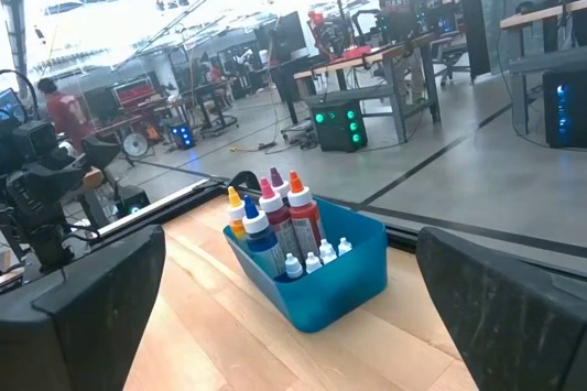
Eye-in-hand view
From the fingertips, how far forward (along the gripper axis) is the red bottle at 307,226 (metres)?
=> About 0.256 m.
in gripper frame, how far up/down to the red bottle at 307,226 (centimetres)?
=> 11.3 cm down.
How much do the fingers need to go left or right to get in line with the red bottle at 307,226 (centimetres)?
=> 4.3 cm to the right.
